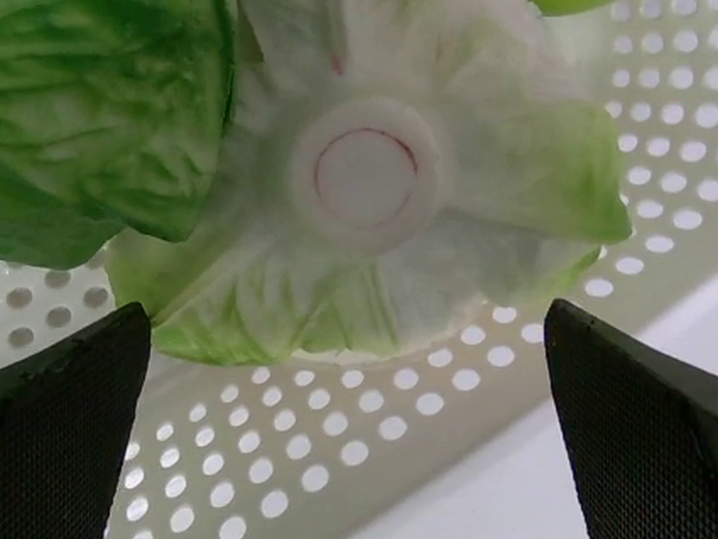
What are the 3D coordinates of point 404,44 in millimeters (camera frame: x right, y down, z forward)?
(10, -48, 138)

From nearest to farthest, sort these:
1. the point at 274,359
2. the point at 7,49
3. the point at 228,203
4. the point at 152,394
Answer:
the point at 7,49 < the point at 228,203 < the point at 274,359 < the point at 152,394

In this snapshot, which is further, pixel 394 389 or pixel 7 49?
pixel 394 389

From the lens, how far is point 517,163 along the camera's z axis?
0.15m

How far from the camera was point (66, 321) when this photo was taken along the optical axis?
19.8 cm

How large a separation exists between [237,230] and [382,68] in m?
0.05

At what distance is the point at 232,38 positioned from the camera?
104mm

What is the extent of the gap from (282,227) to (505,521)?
0.20 m

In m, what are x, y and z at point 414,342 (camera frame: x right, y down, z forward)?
(0.013, 0.017, 0.162)

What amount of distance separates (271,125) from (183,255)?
0.117 feet

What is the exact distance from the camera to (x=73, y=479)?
11.1 centimetres

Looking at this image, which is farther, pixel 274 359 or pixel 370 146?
pixel 274 359

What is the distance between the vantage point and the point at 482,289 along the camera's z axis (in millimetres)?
157

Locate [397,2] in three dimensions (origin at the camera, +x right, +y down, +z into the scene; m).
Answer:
(0.008, -0.057, 0.138)

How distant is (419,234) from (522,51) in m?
0.05

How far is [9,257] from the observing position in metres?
0.12

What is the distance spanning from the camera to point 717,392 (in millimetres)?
94

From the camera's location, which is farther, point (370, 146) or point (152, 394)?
point (152, 394)

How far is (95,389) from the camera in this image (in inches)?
4.75

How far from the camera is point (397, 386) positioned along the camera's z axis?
184 mm

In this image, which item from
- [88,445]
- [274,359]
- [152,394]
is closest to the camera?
[88,445]

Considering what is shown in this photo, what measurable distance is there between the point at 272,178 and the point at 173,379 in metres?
0.10

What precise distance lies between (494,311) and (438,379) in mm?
28
